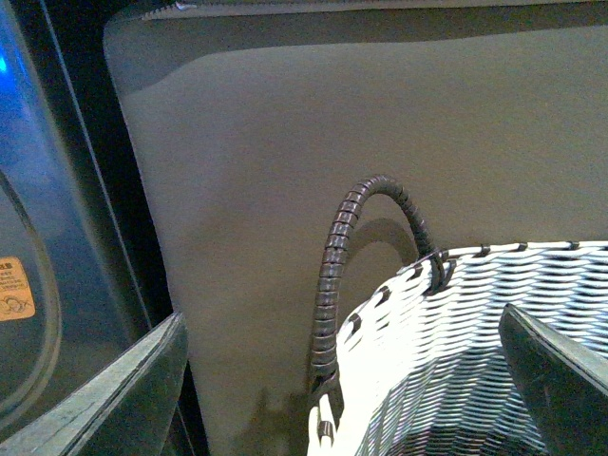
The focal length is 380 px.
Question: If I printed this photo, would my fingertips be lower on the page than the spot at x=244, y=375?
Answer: no

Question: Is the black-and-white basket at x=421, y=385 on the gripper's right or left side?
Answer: right

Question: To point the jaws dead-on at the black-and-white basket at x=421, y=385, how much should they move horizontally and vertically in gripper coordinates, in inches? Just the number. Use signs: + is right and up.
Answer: (4.0, -9.3)

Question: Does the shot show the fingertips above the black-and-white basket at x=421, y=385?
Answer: yes

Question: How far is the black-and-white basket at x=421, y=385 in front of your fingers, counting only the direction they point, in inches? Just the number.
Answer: 6.4

